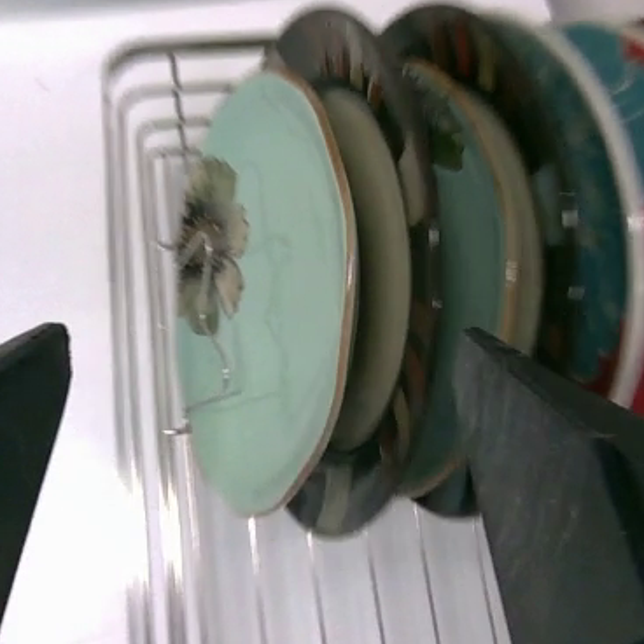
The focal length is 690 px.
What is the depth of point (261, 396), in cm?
29.6
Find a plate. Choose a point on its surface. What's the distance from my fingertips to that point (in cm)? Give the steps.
Where the fingertips would meet: pixel (257, 342), depth ≈ 14.9 cm
Plate: pixel (266, 198), depth ≈ 29.8 cm
Ahead = object depth − fingertip depth = 29.8 − 14.9 = 14.9 cm
Right of the fingertips ≈ -0.2 cm
Down from the fingertips ≈ -4.3 cm
Total distance = √(ahead² + right² + down²) = √(14.9² + (-0.2)² + (-4.3)²) = 15.5 cm
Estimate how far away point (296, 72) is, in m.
0.32
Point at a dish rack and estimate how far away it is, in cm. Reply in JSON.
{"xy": [237, 595], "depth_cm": 36.9}
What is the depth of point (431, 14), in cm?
28.6
